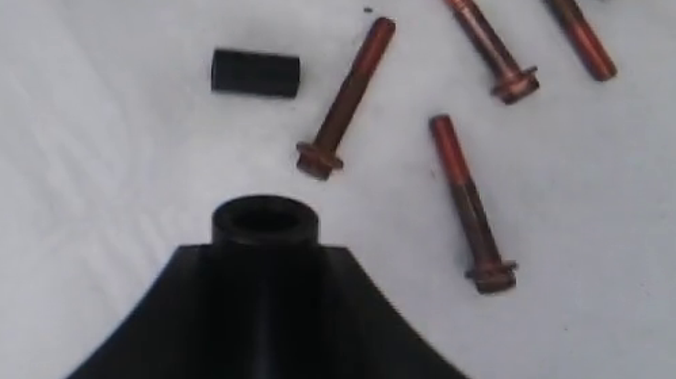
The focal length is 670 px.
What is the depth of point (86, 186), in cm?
25.9
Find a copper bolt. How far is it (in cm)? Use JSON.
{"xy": [317, 160], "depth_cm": 25.4}
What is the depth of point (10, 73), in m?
0.259
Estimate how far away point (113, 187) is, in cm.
26.0
